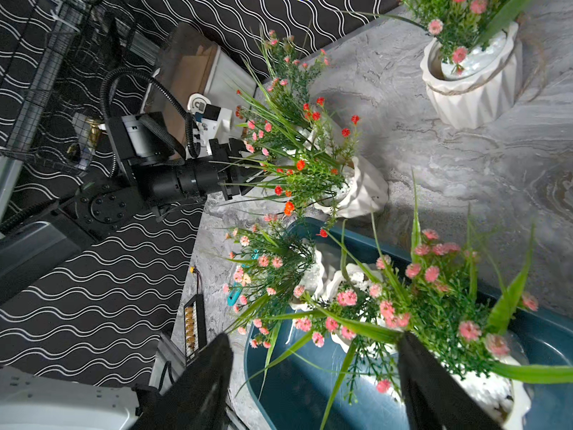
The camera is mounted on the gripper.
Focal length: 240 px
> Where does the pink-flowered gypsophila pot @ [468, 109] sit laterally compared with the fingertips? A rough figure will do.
Right 6 inches.
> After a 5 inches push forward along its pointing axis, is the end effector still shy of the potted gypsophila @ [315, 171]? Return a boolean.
True
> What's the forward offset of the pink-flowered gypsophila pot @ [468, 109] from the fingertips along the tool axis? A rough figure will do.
Approximately 9 inches.
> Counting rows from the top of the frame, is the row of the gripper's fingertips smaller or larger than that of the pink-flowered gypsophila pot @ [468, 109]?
Larger.
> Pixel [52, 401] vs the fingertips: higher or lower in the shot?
Lower.
